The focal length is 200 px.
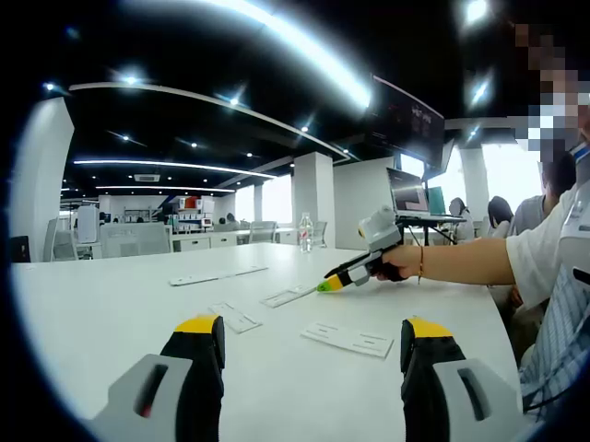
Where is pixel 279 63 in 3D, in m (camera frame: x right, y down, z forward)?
(-0.371, -2.062, 1.794)

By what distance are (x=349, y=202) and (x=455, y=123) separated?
3.391 meters

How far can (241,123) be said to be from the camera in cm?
317.5

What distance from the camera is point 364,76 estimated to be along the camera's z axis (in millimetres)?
1923

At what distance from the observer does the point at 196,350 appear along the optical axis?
6.0 centimetres

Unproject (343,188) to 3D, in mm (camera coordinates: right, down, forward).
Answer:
(947, -1076, 5267)

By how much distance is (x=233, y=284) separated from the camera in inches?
16.54

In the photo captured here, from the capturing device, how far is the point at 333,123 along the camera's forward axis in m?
3.366

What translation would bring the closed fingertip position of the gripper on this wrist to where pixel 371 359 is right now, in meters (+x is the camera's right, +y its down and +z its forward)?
(0.064, 0.082, 0.030)

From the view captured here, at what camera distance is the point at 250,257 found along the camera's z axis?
0.781m

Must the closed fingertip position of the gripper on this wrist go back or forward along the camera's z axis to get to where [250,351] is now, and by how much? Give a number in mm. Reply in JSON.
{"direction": "forward", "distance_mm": 50}

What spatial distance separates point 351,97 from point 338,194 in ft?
9.987

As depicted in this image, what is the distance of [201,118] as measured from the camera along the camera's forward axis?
2.706 m

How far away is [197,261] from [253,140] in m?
3.912

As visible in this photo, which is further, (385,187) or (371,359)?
(385,187)

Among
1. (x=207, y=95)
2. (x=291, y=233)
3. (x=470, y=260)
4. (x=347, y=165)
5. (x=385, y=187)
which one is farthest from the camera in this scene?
(x=347, y=165)

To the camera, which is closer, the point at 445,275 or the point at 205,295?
the point at 445,275

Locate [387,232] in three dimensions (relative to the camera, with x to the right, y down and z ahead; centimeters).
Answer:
(14.5, 1.0, 34.0)

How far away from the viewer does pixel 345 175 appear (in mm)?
5242

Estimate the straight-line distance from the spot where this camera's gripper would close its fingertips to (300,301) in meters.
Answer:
0.216

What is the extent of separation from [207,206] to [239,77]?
4.689 meters

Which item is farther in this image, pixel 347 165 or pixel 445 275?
pixel 347 165

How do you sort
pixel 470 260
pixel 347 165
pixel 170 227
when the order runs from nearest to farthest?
pixel 470 260 → pixel 170 227 → pixel 347 165

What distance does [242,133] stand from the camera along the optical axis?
3519 mm

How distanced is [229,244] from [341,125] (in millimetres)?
2983

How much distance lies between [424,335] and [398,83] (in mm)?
3057

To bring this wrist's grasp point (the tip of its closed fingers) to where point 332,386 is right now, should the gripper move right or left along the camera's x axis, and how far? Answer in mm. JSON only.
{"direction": "right", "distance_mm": 22}
